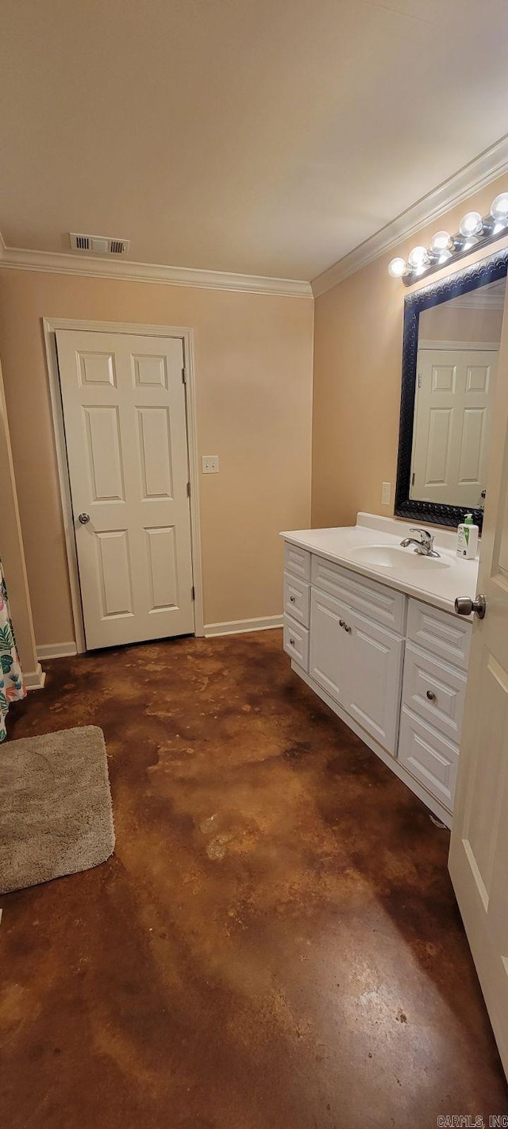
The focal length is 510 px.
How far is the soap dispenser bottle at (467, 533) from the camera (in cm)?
200.2
